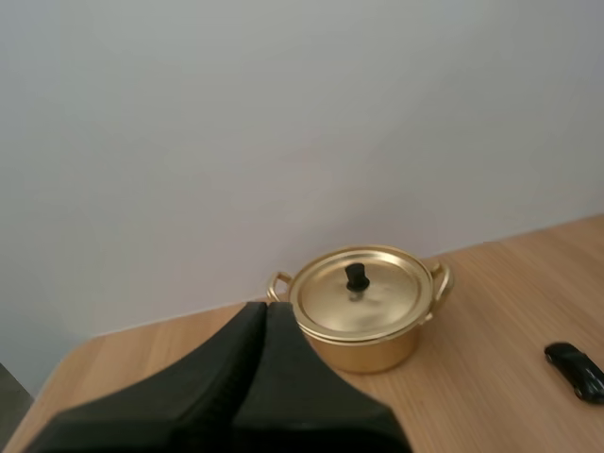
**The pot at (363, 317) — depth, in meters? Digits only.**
0.383

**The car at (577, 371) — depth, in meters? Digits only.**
0.339

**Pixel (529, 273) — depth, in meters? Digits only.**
0.492

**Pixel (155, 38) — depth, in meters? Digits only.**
0.396

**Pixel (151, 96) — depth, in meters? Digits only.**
0.421

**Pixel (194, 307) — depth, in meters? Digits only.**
0.561

